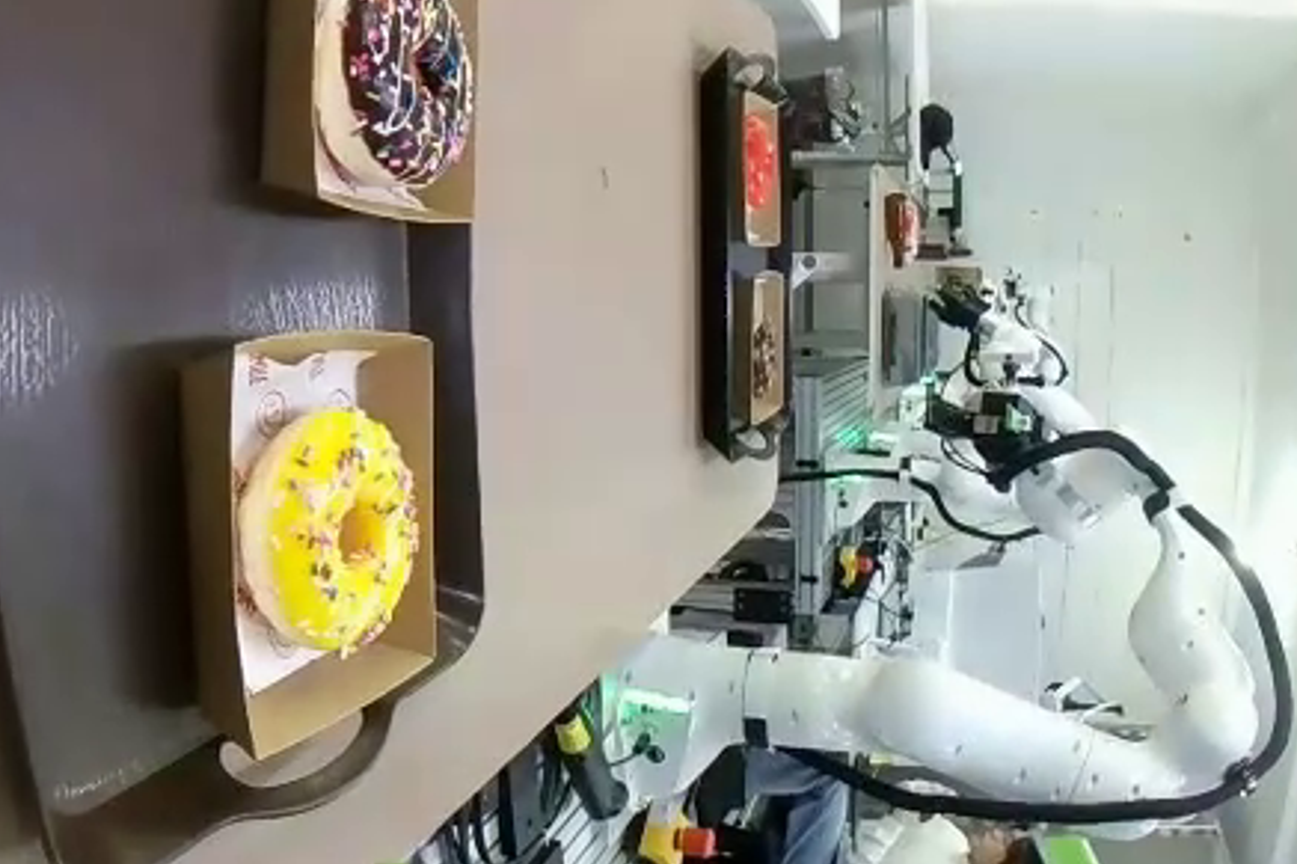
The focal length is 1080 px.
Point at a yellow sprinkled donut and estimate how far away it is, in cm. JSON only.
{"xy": [327, 529], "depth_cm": 38.5}
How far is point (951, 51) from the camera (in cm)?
414.7
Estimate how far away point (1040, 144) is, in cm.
423.0
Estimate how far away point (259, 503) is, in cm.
35.3
